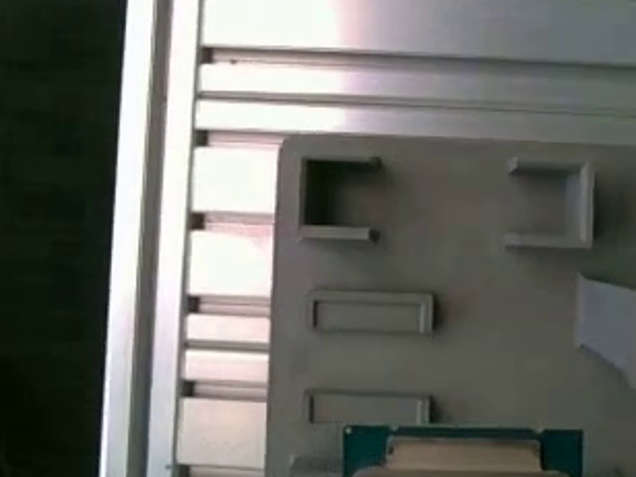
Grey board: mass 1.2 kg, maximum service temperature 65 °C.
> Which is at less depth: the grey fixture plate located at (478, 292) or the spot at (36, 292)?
the grey fixture plate located at (478, 292)
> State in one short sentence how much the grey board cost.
The photo doesn't show what the grey board cost, so I can't tell.
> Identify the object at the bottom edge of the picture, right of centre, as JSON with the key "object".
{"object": "a teal part with a beige block on it, possibly a circuit board"}
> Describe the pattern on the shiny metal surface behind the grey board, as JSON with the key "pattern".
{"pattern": "parallel straight grooves"}
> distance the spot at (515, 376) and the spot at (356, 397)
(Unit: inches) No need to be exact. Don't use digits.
three inches
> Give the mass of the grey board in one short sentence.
The grey board has a mass of 1.2 kg.
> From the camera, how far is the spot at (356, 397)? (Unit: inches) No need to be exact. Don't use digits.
fifteen inches
